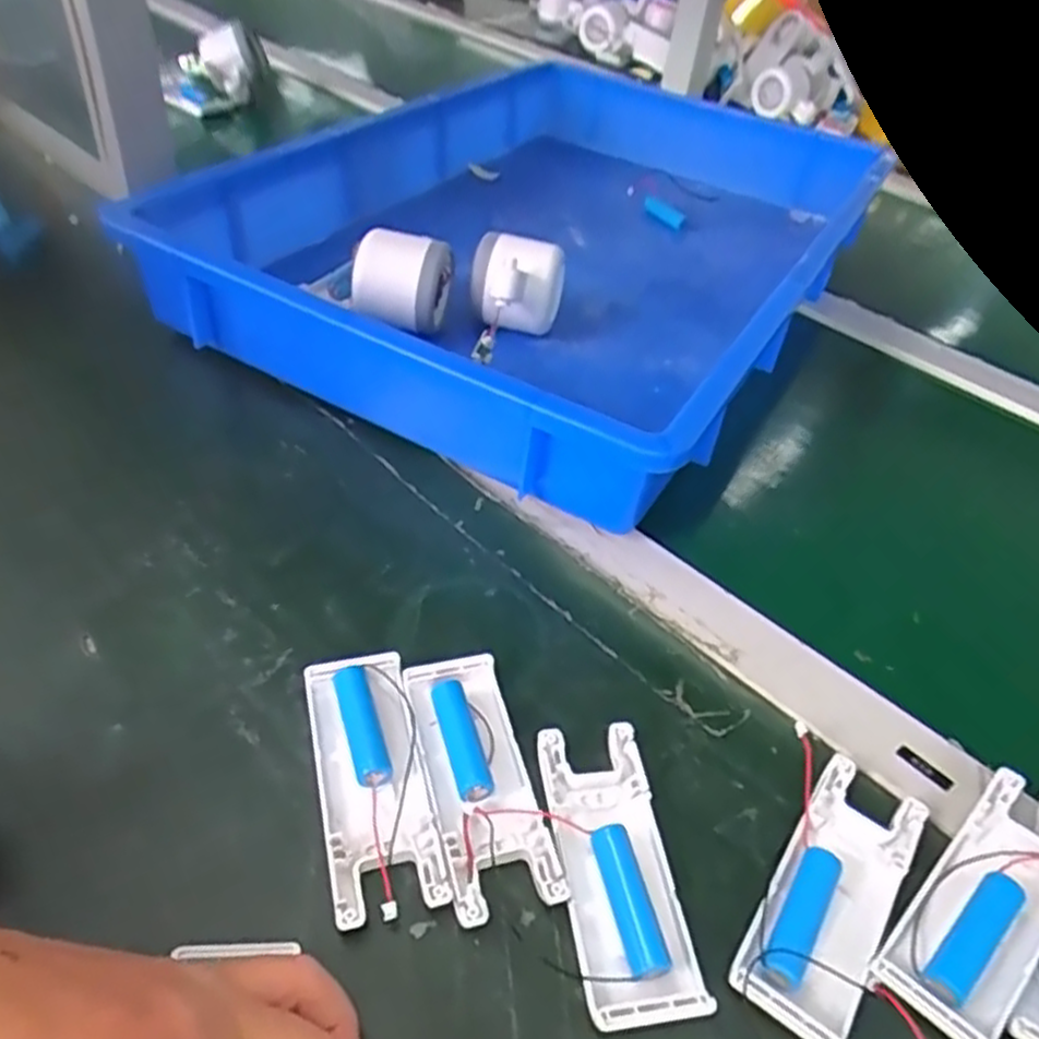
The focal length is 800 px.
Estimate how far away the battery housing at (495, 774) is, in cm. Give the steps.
Edges: (409, 666), (484, 926)
Physical size ~ 10.4 cm
Size in the image = sqrt((484 - 409)**2 + (926 - 666)**2) = 271 px
Depth = focal length * physical size / size in the image = 800 * 10.4 / 271 = 30.7 cm
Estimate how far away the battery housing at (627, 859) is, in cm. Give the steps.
Edges: (554, 727), (625, 1030)
Physical size ~ 11.3 cm
Size in the image = sqrt((625 - 554)**2 + (1030 - 727)**2) = 311 px
Depth = focal length * physical size / size in the image = 800 * 11.3 / 311 = 29.1 cm
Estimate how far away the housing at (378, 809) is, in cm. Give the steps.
Edges: (347, 658), (392, 919)
Physical size ~ 10.0 cm
Size in the image = sqrt((392 - 347)**2 + (919 - 658)**2) = 265 px
Depth = focal length * physical size / size in the image = 800 * 10.0 / 265 = 30.2 cm
